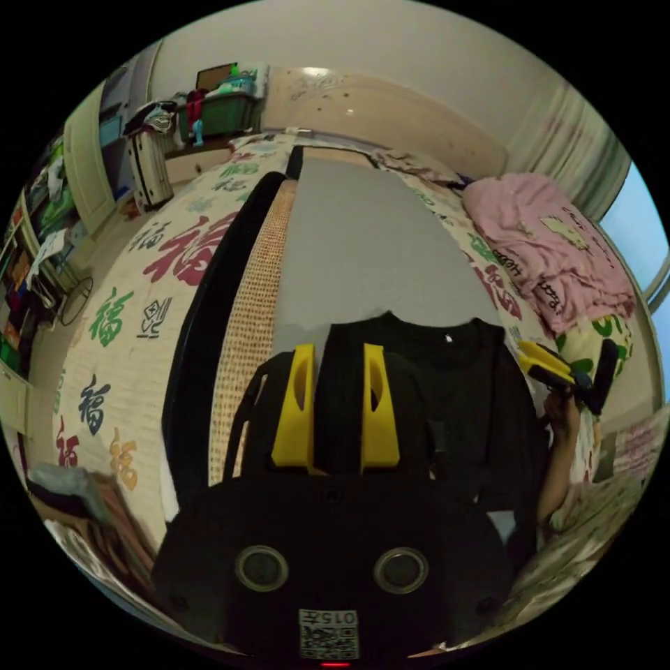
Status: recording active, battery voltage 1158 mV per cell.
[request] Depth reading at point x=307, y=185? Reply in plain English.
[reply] By my estimate, point x=307, y=185 is 48.1 cm from the camera.
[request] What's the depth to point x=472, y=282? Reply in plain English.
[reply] Point x=472, y=282 has a depth from the camera of 41.1 cm.
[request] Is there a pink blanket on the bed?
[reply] Yes, there is.
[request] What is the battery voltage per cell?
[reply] 1158 mV
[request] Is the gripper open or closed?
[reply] The gripper is open.
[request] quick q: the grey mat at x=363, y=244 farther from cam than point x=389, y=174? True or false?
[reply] false
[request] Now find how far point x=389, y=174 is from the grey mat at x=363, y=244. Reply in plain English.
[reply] The distance separating the grey mat at x=363, y=244 and point x=389, y=174 is roughly 76.9 cm.
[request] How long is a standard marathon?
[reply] About 42.2 kilometres
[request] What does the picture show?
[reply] A fisheye view of a cluttered bedroom, with a yellow-jawed gripper over a bed where a dark garment lies on a grey surface.
